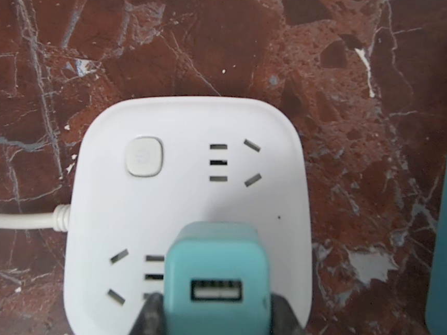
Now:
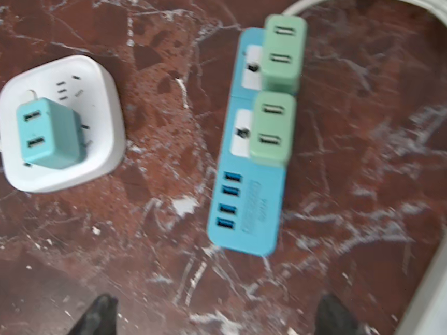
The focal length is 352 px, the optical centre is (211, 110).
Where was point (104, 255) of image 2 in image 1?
out of view
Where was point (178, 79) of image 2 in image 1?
[359, 50]
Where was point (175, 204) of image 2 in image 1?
[355, 260]
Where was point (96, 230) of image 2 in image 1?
hidden
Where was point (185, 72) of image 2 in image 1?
[370, 41]
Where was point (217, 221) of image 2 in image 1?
out of view
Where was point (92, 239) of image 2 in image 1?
hidden
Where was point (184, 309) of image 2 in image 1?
out of view
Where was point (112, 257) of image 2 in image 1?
out of view
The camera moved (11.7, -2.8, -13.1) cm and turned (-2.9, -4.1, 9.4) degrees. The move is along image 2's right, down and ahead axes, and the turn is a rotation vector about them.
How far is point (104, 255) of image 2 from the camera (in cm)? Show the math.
Match in image 1: out of view, so can't triangulate
Depth by eye: about 29.1 cm
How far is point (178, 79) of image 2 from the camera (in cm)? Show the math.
Match in image 1: (359, 50)
Lens distortion: small
With the camera's turn undone = (359, 50) rotated by (2.9, 4.1, -9.4) degrees = (377, 3)
Disparity in x = 377 - 178 = 199 px
Pixels from centre = 377 - 211 = 166 px
Depth = (focal length * move right - pixels from centre * move ahead) / disparity = (352 * 11.7 - 166 * (-13.1)) / 199 = (4118.4 - (-2174.6)) / 199 = 6293 / 199 = 31.6 cm
